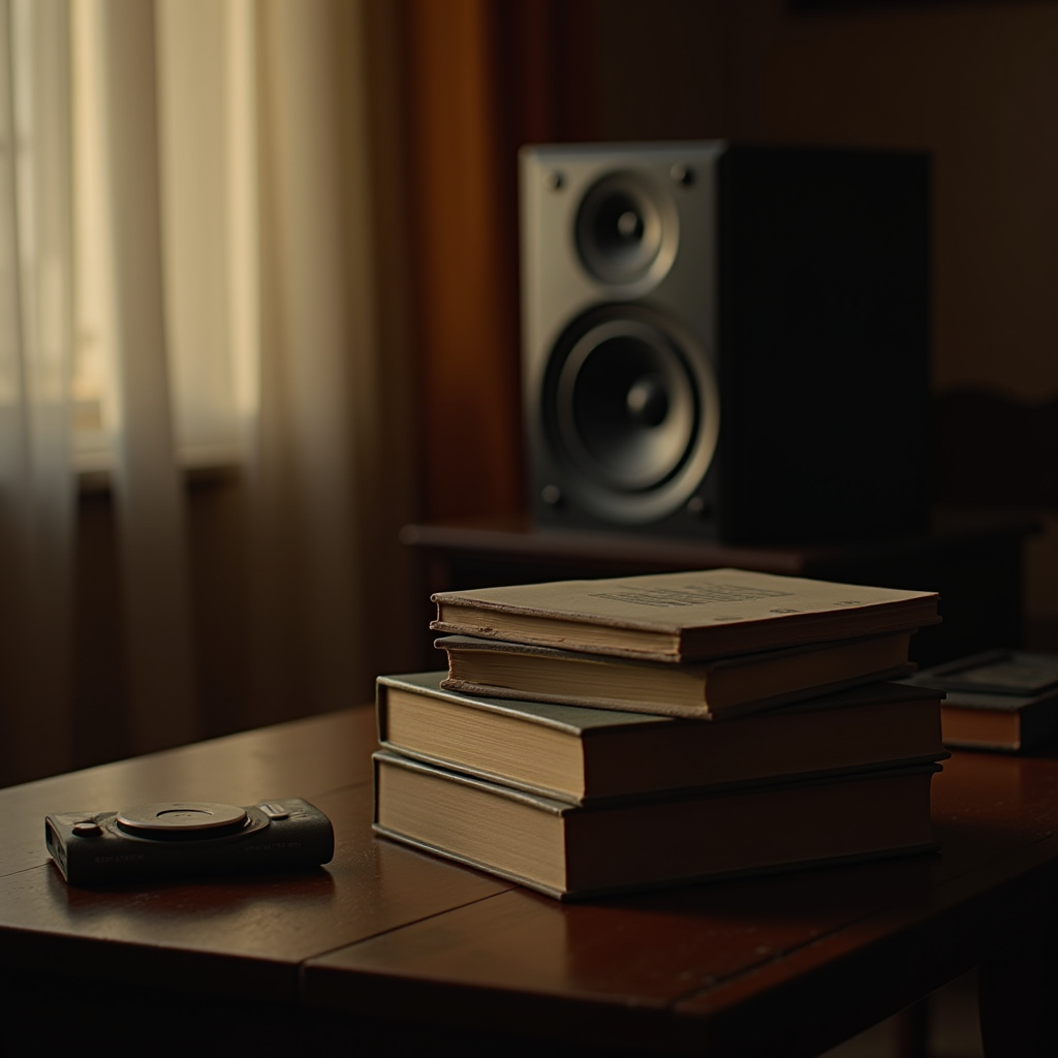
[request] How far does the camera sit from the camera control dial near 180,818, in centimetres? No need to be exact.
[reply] About 106 cm.
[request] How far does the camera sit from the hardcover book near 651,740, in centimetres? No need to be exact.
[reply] About 100 cm.
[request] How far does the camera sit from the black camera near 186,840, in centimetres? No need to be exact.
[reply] About 104 cm.
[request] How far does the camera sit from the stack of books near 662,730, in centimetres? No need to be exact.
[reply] About 100 cm.
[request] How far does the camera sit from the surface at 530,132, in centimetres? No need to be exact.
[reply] About 246 cm.
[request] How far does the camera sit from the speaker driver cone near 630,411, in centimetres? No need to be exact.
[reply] About 183 cm.
